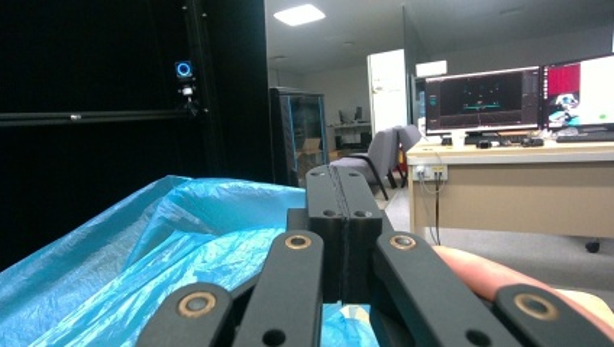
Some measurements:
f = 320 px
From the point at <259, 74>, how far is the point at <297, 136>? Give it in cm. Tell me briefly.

Measured in 3D, the distance from the point at <259, 74> to the point at <297, 136> is 45.1 centimetres.

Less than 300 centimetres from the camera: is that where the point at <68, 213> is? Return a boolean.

true

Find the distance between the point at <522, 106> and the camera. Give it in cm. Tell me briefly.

Measured from the camera, the point at <522, 106> is 183.5 centimetres away.

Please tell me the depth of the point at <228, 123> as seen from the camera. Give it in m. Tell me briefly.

Relative to the camera, the point at <228, 123> sits at a depth of 1.623 metres.

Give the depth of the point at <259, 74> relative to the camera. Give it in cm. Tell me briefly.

Seen from the camera, the point at <259, 74> lies at a depth of 150.4 centimetres.

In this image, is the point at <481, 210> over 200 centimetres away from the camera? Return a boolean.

false

